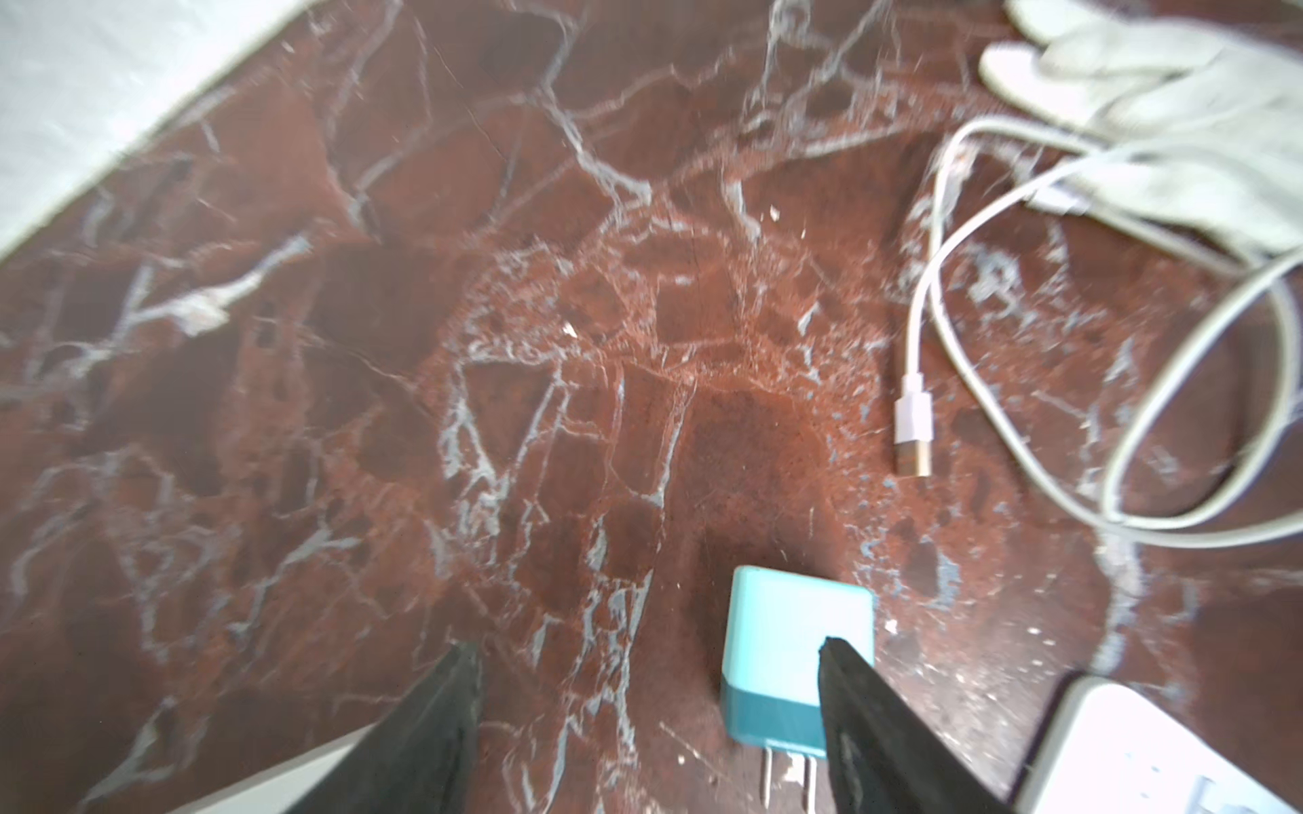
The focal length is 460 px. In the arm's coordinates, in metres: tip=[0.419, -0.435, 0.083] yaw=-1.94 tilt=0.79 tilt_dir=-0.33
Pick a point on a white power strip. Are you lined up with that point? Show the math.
White power strip: pixel (1120, 761)
Where the gripper would land if lowered vertically: (657, 624)
Offset right in the image ≈ 0.142 m
Offset up in the image ≈ -0.037 m
Image right, in the arm's axes = (cos(yaw), sin(yaw)) = (cos(-1.94), sin(-1.94)) = (-0.361, -0.933)
Image up, in the arm's axes = (-sin(yaw), cos(yaw)) = (0.933, -0.361)
Move = offset right × image right + offset up × image up = 0.142 × (-0.361, -0.933) + (-0.037) × (0.933, -0.361) = (-0.086, -0.119) m
New position = tip + move = (0.419, -0.435) + (-0.086, -0.119) = (0.333, -0.554) m
Length of the move = √((-0.086)² + (-0.119)²) = 0.147 m
Lined up (within 0.02 m)? 0.147 ≥ 0.02, so no
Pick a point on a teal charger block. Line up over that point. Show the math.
Teal charger block: pixel (784, 608)
Where the gripper would land if lowered vertically: (657, 624)
Offset right in the image ≈ 0.038 m
Offset up in the image ≈ 0.006 m
Image right, in the arm's axes = (cos(yaw), sin(yaw)) = (cos(-1.94), sin(-1.94)) = (-0.361, -0.933)
Image up, in the arm's axes = (-sin(yaw), cos(yaw)) = (0.933, -0.361)
Move = offset right × image right + offset up × image up = 0.038 × (-0.361, -0.933) + 0.006 × (0.933, -0.361) = (-0.008, -0.038) m
New position = tip + move = (0.419, -0.435) + (-0.008, -0.038) = (0.411, -0.473) m
Length of the move = √((-0.008)² + (-0.038)²) = 0.039 m
Lined up already (within 0.02 m)? 0.039 ≥ 0.02, so no
